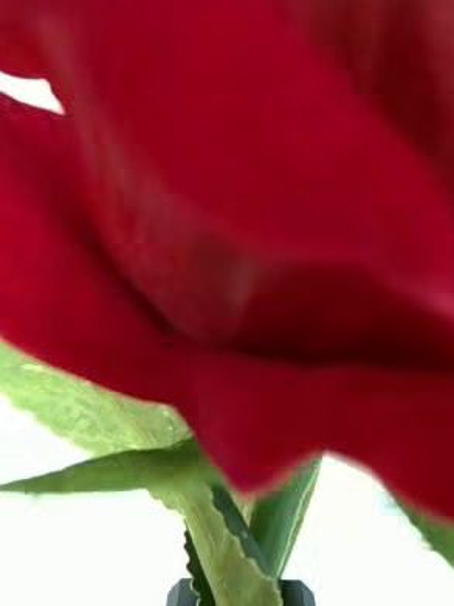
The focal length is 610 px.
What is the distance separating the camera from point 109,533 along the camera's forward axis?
252 millimetres

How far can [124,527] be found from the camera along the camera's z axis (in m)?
0.25

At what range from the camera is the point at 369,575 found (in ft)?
0.89

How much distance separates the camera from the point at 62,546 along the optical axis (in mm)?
250

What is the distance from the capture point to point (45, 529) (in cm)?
24.7

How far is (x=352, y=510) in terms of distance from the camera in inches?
10.43

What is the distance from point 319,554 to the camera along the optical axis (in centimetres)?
26.7
